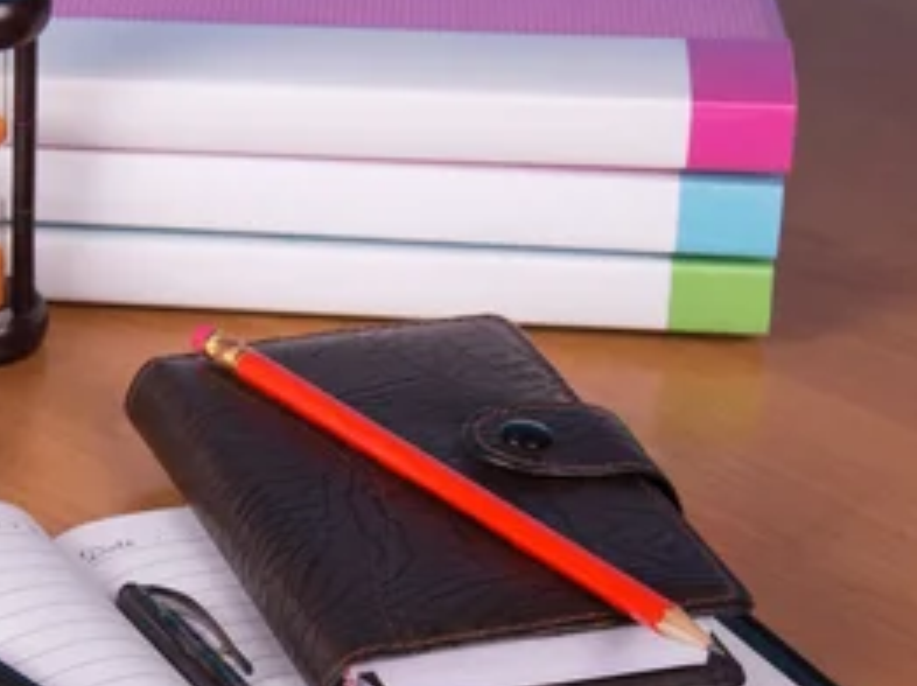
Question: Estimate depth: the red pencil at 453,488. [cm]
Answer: Close to 106.1 cm.

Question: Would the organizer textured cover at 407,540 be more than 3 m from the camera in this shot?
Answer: no

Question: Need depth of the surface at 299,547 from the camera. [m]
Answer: I'd estimate 1.047 m.

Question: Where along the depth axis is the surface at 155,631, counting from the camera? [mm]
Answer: Estimated at 1053 mm.

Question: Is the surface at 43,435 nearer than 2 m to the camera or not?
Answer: yes

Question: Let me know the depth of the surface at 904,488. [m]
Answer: About 1.146 m.

